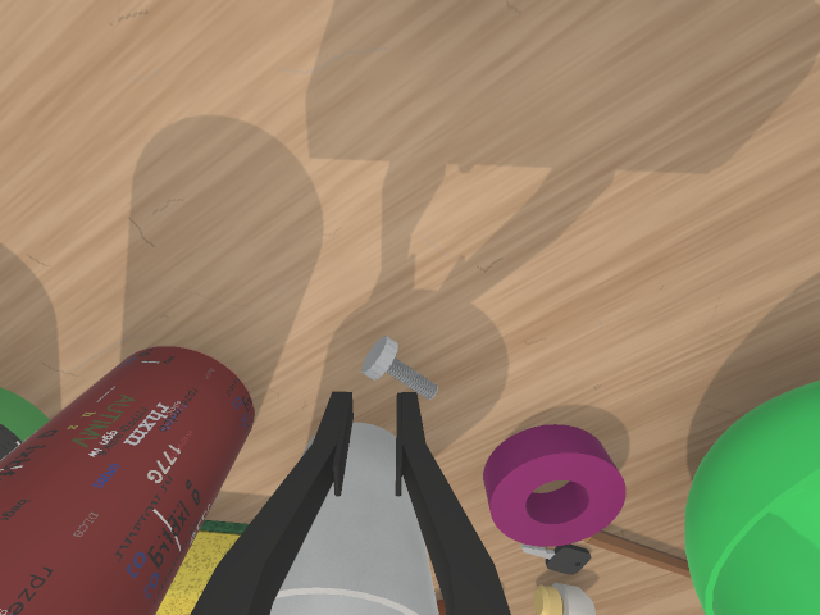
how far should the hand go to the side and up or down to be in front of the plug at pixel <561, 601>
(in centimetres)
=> right 10.8 / down 16.4
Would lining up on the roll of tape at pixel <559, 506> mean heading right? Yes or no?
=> Yes.
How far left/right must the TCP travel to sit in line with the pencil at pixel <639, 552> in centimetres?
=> right 15.1
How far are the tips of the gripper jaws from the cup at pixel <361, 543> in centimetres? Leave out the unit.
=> 4.8
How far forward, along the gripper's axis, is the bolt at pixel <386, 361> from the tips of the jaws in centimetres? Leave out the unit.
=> 1.1
